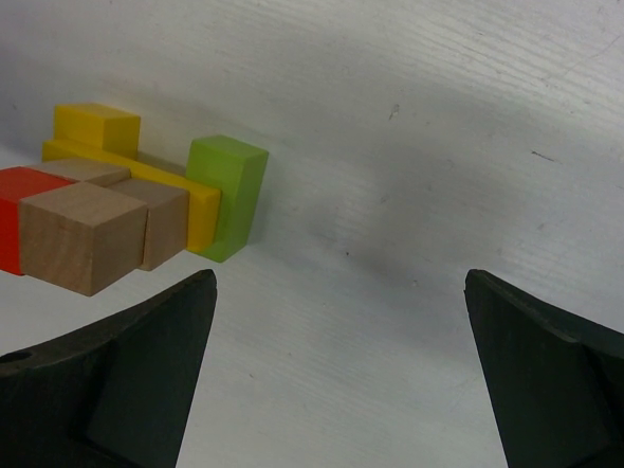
Is the yellow block at pixel (107, 128) situated farther than 5.4 centimetres from the tips of the gripper's fingers, straight-line? (Y/N)

Y

Which is true of the yellow block at pixel (107, 128) compared with the plain brown block at pixel (80, 230): it is farther from the camera, or it is closer to the camera?

Farther

Against the plain brown block at pixel (80, 230), is the yellow block at pixel (107, 128) down or up in the picture?

Up

Which side of the image would the yellow block at pixel (107, 128) move toward on its way to the green block at pixel (224, 163), the left or the right?

Right

In this wrist-camera shot, is the plain brown block at pixel (80, 230) to the right or the left of the green block at pixel (224, 163)?

Left

